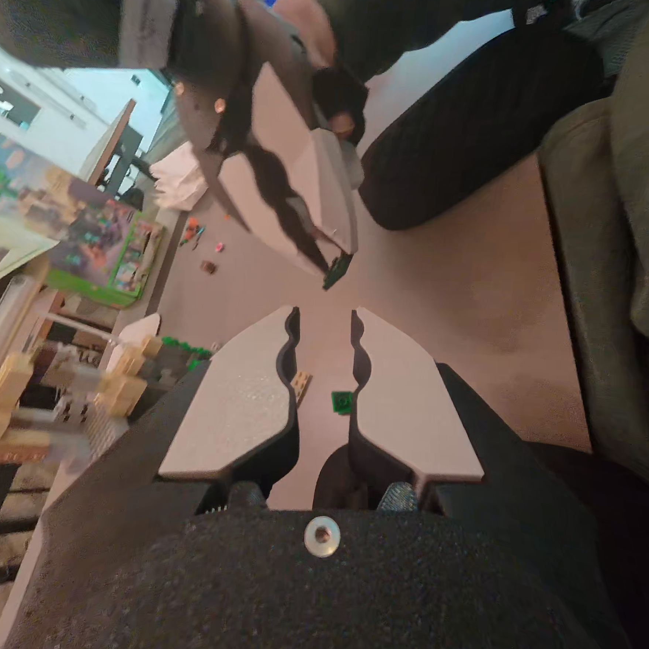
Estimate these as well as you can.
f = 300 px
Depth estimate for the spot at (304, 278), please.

0.323 meters

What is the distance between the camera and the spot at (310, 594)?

0.042 meters

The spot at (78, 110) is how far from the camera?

4.236 meters

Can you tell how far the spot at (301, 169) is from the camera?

0.143 meters

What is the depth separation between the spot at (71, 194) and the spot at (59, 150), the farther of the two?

3.447 meters

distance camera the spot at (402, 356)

0.096 meters

